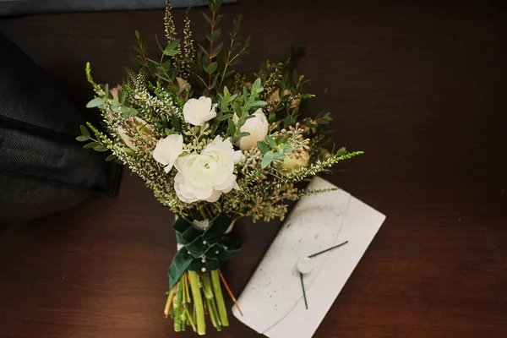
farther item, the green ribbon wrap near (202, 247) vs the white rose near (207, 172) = green ribbon wrap
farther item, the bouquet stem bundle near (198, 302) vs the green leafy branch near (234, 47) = bouquet stem bundle
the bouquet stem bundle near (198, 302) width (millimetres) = 89
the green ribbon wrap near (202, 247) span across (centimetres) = 8.4
